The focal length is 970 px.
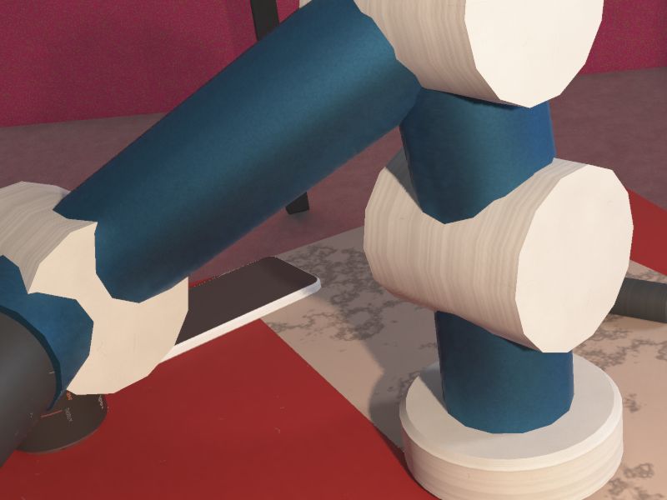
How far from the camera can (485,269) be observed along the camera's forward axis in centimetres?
43.3

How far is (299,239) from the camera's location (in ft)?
7.988

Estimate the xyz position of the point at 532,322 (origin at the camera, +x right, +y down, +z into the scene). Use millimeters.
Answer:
(89, 33, 435)

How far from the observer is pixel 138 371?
0.492 meters

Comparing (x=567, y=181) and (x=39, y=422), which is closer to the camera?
(x=567, y=181)

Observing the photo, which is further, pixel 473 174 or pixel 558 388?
pixel 558 388

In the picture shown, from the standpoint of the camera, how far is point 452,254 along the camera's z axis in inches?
17.59

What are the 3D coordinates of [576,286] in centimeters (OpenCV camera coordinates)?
(11.4, 1.7, 45.2)

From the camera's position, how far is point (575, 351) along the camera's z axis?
617mm

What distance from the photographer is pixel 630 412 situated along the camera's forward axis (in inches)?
21.68

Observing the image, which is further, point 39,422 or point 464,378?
point 39,422

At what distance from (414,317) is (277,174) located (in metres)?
0.279

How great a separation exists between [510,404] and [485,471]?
0.116 ft

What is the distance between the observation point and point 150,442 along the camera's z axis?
591 mm

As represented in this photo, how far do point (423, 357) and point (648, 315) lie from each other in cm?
14.8

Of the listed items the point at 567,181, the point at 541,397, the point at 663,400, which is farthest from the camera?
the point at 663,400

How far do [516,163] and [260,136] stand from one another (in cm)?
11.4

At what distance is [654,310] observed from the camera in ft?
2.047

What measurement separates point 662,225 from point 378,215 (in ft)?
1.221

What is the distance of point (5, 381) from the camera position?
408 mm

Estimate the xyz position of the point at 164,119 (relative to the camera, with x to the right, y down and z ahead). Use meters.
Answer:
(-0.079, -0.061, 0.453)

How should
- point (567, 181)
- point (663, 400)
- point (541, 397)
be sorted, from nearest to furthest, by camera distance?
point (567, 181), point (541, 397), point (663, 400)

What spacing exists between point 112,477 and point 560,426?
25.9cm
